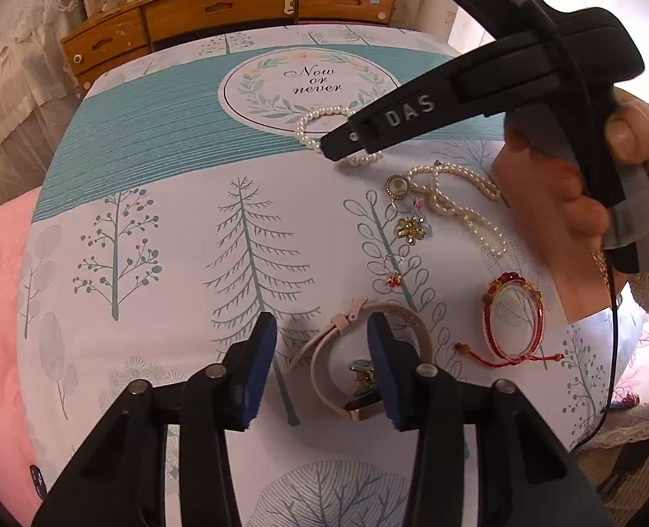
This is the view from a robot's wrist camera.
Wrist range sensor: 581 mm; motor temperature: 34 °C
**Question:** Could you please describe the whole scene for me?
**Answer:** A table with a white and teal cloth printed with trees and leaves holds a few pieces of jewellery, including pearl-like strands, a red bracelet and a pale pink band. Two black gripper jaws reach in from the bottom, while a person's hand at the right holds a black device marked DAAS. Wooden drawers stand in the background, and something pink is visible at the left edge.

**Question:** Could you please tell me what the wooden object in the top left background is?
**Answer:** A piece of furniture with drawers

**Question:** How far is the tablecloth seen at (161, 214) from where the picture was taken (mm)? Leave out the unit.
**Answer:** 166

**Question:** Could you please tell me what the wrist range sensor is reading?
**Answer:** The wrist range sensor reads 581 mm.

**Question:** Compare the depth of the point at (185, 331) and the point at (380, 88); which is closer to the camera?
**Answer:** point at (185, 331)

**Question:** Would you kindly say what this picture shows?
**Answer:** Several bracelets lie on a table covered with a tree-patterned cloth, with black gripper jaws in the foreground and a hand holding a black device at the right.

